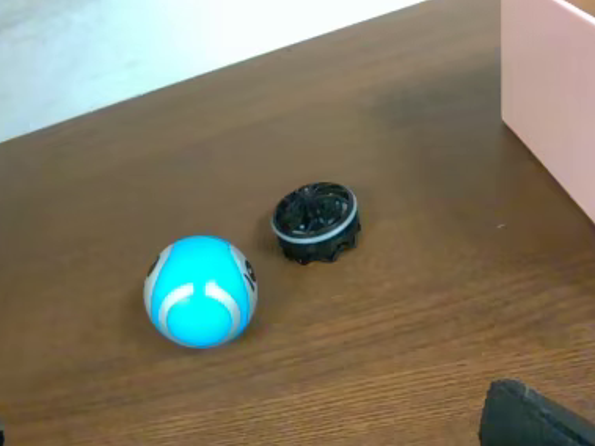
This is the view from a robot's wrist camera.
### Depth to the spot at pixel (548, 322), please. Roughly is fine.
24 centimetres

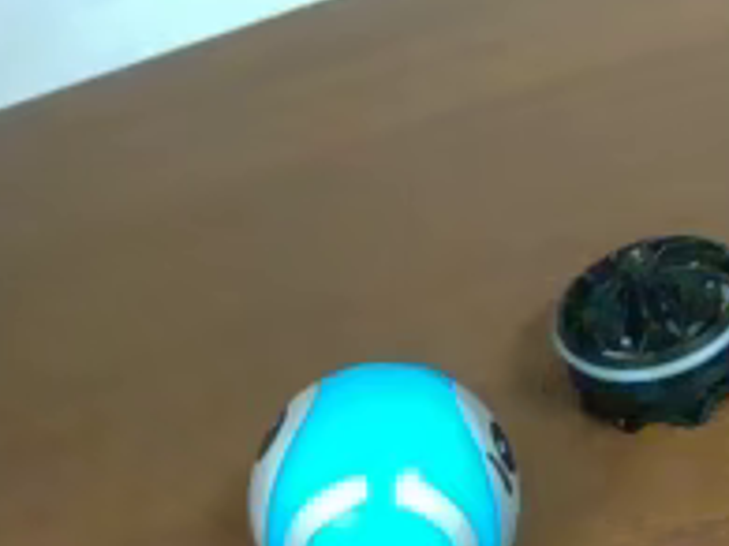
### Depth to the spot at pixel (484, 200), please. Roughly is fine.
41 centimetres

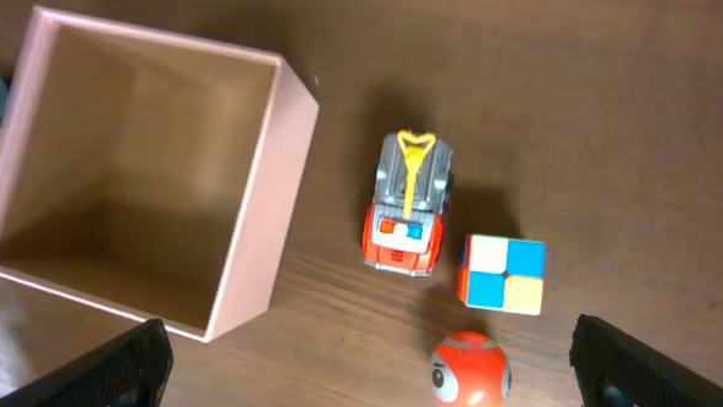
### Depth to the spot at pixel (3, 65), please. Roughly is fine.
40 centimetres

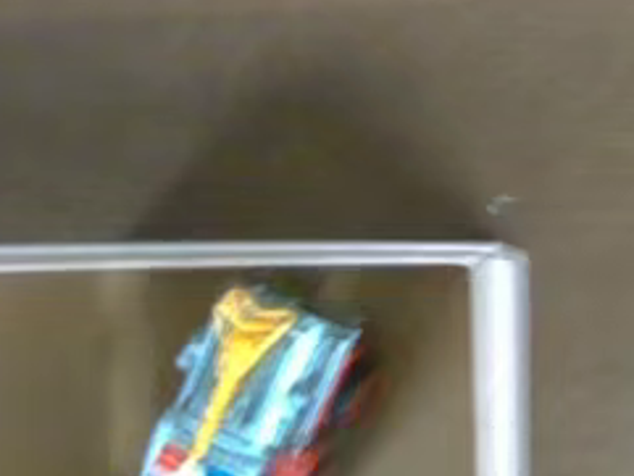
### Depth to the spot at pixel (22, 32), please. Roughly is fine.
42 centimetres

